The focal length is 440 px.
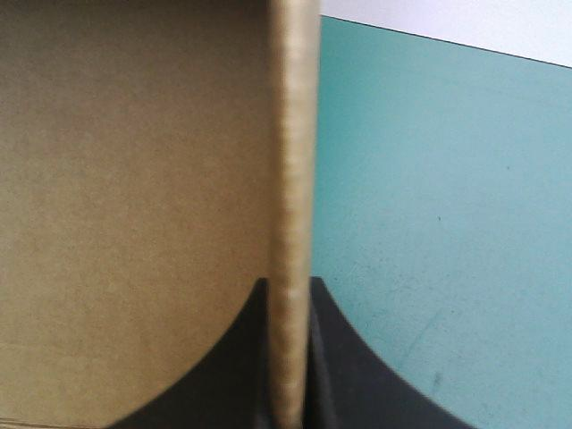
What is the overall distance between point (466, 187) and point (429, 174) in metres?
0.04

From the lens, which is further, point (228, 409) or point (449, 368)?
point (449, 368)

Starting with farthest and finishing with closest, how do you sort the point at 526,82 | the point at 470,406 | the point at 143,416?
the point at 526,82 > the point at 470,406 > the point at 143,416

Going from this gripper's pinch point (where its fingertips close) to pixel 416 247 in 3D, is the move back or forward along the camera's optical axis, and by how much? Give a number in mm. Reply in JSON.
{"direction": "forward", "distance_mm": 306}

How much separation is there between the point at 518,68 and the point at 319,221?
0.28 metres

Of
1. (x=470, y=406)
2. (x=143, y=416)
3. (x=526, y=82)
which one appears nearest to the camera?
(x=143, y=416)

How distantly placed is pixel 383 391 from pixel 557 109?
1.607 ft

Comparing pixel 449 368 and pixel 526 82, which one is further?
pixel 526 82

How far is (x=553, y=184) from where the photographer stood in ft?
1.41

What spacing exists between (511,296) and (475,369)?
73mm

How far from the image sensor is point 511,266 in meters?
0.41

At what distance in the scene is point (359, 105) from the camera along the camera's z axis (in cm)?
50.6

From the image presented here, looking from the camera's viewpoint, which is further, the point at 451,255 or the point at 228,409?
the point at 451,255

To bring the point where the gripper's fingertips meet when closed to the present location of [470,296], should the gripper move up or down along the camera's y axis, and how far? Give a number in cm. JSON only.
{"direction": "down", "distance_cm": 6.0}

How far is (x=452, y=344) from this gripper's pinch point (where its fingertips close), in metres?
0.32

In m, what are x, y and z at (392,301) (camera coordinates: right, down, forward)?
(0.100, 0.100, 0.411)

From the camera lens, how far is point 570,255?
401 mm

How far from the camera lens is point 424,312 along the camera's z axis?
40.2 centimetres

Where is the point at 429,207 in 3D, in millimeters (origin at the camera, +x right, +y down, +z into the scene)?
(144, 14, 442)

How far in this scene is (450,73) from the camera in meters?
0.50

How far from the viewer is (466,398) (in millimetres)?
370

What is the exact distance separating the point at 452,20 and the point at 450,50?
0.143 ft

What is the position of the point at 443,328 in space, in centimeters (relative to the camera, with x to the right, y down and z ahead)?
(14.1, 11.9, 39.4)

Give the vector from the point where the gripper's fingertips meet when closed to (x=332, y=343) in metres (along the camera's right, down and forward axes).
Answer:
(0.008, -0.003, -0.037)

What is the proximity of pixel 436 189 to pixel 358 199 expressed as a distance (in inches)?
3.07

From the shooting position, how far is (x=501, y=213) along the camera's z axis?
1.402ft

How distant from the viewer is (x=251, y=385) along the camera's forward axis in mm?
71
